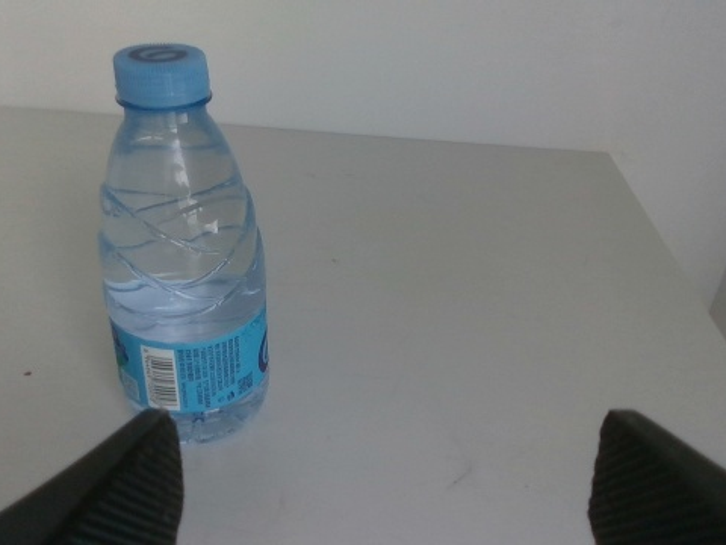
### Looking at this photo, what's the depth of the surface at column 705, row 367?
37 centimeters.

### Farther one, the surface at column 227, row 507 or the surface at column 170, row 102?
The surface at column 227, row 507.

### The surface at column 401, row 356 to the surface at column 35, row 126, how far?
43 centimeters.

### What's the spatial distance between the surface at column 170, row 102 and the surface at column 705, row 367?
30 centimeters.

